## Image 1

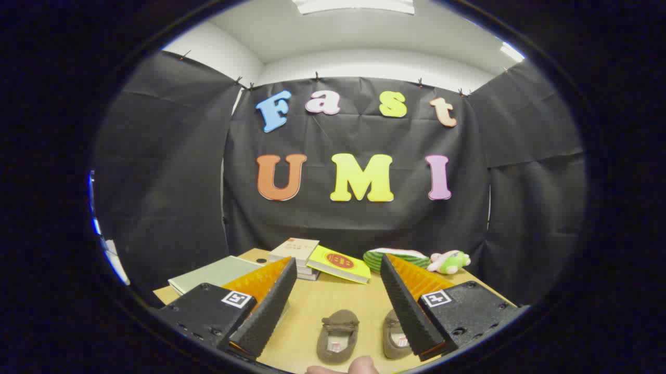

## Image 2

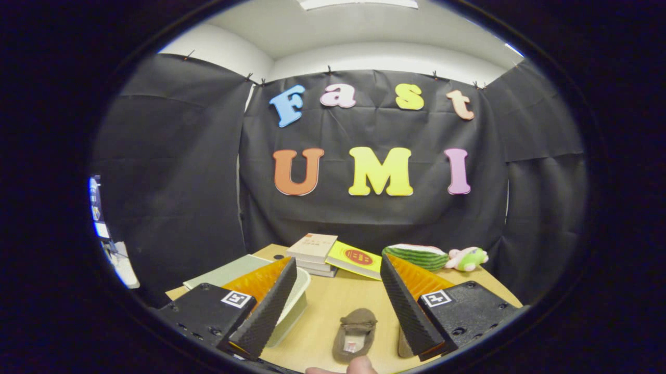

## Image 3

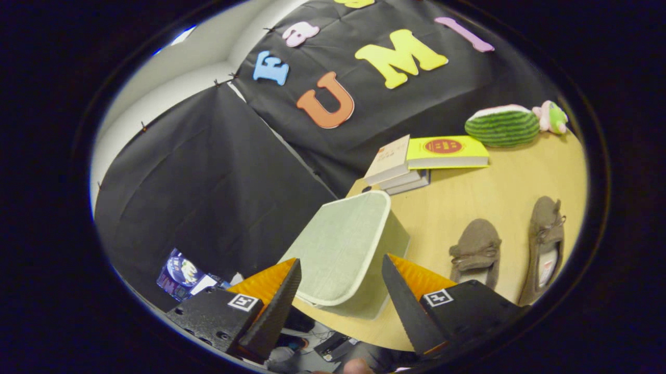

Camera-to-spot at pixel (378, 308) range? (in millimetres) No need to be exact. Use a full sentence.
The camera's distance to the spot at pixel (378, 308) comes out to 237 mm.

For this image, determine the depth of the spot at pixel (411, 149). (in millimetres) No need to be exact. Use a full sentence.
In camera coordinates, the spot at pixel (411, 149) has a depth of 526 mm.

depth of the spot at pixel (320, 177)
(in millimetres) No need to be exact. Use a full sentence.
The range from the camera to the spot at pixel (320, 177) is 1148 mm.

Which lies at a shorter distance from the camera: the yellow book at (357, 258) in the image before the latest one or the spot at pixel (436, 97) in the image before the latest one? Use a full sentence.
Comparing the yellow book at (357, 258) in the image before the latest one and the spot at pixel (436, 97) in the image before the latest one, the smaller distance from the camera belongs to the yellow book at (357, 258) in the image before the latest one.

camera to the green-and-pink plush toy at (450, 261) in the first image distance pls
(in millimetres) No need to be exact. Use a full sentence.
As far as I can tell, the green-and-pink plush toy at (450, 261) in the first image is 542 mm from the camera.

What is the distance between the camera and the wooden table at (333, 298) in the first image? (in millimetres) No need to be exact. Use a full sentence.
In camera coordinates, the wooden table at (333, 298) in the first image has a depth of 464 mm.

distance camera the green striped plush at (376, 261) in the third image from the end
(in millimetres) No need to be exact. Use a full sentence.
The estimated depth of the green striped plush at (376, 261) in the third image from the end from the camera is 650 mm.

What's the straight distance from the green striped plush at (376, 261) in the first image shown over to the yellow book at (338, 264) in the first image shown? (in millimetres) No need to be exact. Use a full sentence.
The distance separating the green striped plush at (376, 261) in the first image shown and the yellow book at (338, 264) in the first image shown is roughly 170 mm.

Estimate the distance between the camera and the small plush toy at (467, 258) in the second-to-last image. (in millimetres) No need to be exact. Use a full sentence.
Along the camera's viewing axis, the small plush toy at (467, 258) in the second-to-last image is 492 mm out.

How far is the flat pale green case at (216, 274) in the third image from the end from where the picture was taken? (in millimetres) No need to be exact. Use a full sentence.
The depth of the flat pale green case at (216, 274) in the third image from the end is 343 mm.

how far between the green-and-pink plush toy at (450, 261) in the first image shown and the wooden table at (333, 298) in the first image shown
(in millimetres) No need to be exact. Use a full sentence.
The straight-line distance between the green-and-pink plush toy at (450, 261) in the first image shown and the wooden table at (333, 298) in the first image shown is 522 mm.

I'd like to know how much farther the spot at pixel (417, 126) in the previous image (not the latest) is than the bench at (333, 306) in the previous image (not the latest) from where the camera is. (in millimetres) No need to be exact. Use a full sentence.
Measured from the camera, the spot at pixel (417, 126) in the previous image (not the latest) sits behind the bench at (333, 306) in the previous image (not the latest) by 436 mm.

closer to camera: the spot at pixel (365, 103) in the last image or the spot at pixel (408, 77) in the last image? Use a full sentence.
Between the spot at pixel (365, 103) in the last image and the spot at pixel (408, 77) in the last image, the one that comes first in depth is the spot at pixel (408, 77) in the last image.

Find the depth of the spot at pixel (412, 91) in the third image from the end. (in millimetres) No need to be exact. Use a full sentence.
Looking through the camera, the spot at pixel (412, 91) in the third image from the end is about 921 mm away.

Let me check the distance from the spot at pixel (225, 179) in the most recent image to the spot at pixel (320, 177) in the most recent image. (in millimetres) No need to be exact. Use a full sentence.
The distance of the spot at pixel (225, 179) in the most recent image from the spot at pixel (320, 177) in the most recent image is about 632 mm.

